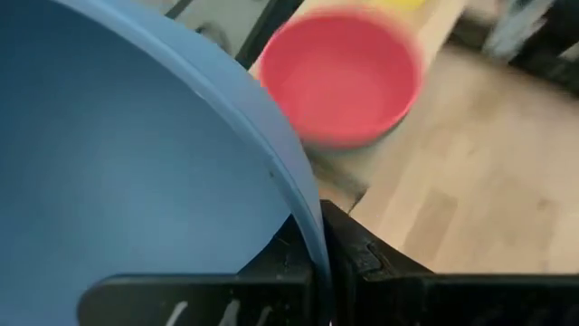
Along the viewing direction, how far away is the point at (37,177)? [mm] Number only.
130
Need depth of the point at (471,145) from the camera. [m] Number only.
0.500
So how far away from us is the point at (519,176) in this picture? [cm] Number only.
47.9
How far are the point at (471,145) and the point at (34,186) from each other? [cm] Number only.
56.5
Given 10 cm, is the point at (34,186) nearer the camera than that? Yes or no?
no
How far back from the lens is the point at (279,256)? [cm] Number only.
6.4
